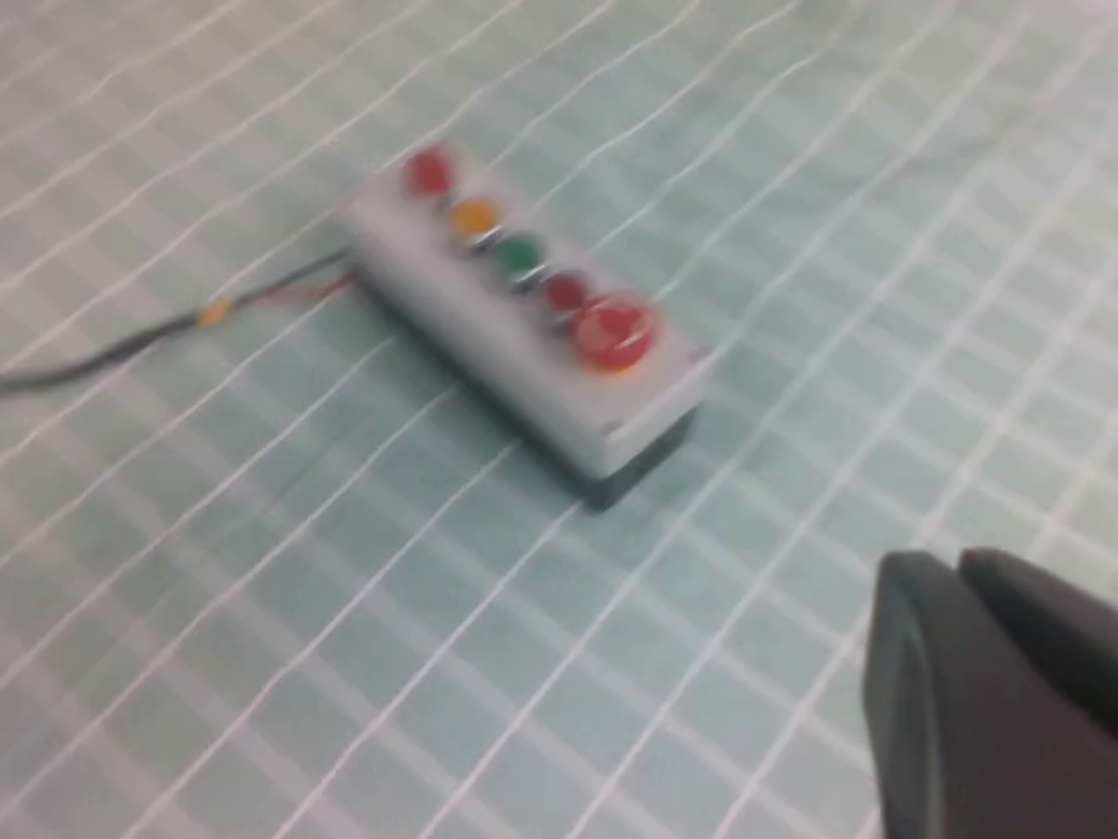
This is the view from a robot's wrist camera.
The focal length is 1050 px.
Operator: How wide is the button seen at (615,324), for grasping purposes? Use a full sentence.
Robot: From the image, the width of the button seen at (615,324) is estimated at 1.5 inches.
